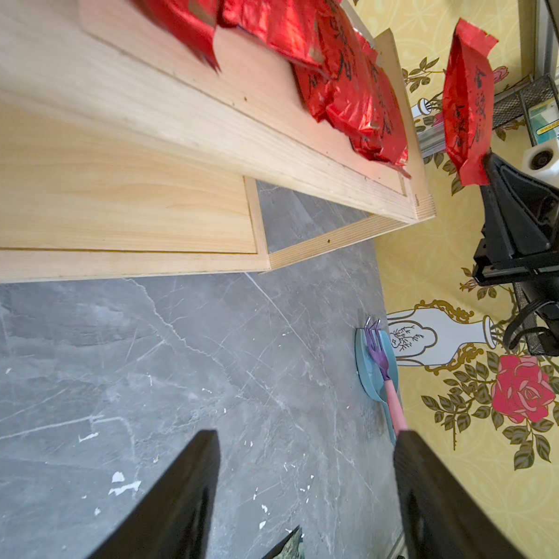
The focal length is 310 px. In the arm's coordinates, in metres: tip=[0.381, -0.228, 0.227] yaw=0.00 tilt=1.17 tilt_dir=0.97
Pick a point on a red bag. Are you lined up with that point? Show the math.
Red bag: pixel (468, 92)
Going straight down, the gripper lands at: (51, 427)
Gap right in the image ≈ 0.108 m
Gap up in the image ≈ 0.198 m
Image right, in the arm's axes = (cos(yaw), sin(yaw)) = (cos(0.00), sin(0.00)) = (1.000, 0.000)
Image up, in the arm's axes = (-sin(yaw), cos(yaw)) = (0.000, 1.000)
Move = gap right × image right + gap up × image up = 0.108 × (1.000, 0.000) + 0.198 × (0.000, 1.000) = (0.108, 0.198) m
Target = tip + move = (0.381, -0.228) + (0.108, 0.198) = (0.489, -0.030) m
Length of the move = √(0.108² + 0.198²) = 0.226 m
Lined up (within 0.02 m)? 0.226 ≥ 0.02, so no
